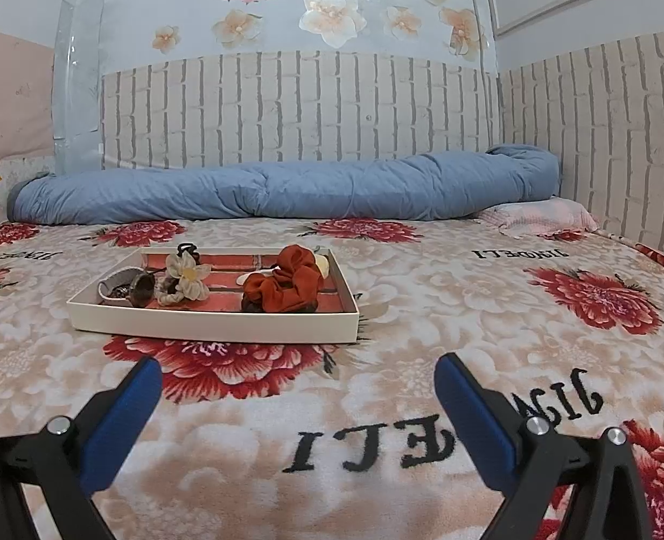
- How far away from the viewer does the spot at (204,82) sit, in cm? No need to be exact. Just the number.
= 114
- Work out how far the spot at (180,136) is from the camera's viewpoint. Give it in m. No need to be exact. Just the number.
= 1.21
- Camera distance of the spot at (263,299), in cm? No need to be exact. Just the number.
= 35
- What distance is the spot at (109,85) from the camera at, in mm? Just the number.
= 1068
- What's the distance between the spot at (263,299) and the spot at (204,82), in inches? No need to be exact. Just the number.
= 48
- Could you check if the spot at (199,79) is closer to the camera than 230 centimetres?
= Yes.
